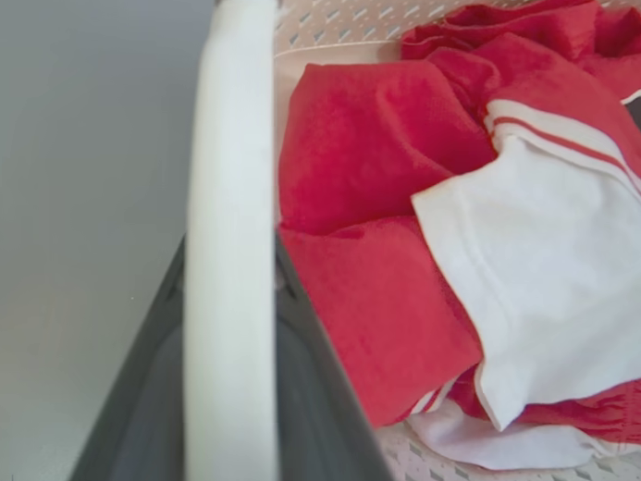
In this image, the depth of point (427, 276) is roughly 6.1 inches.
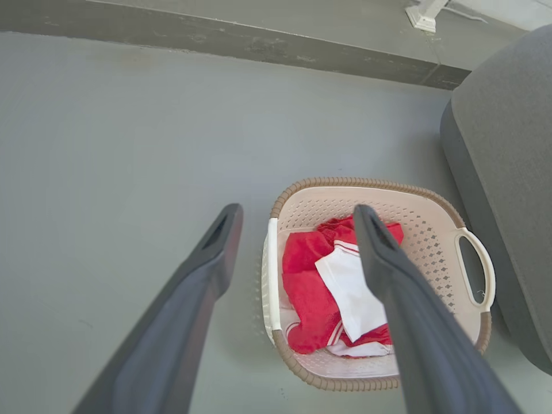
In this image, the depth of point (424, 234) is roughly 16.8 inches.
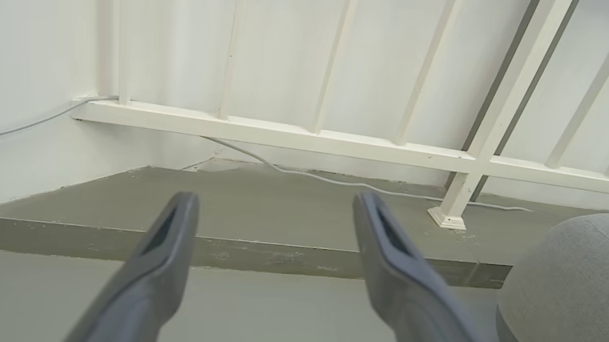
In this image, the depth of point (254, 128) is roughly 30.6 inches.
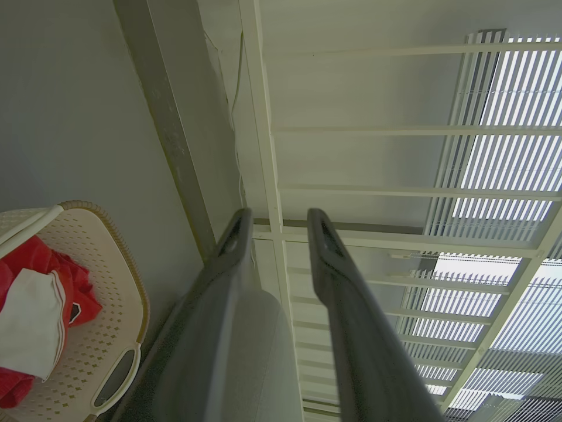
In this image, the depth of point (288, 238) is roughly 40.5 inches.
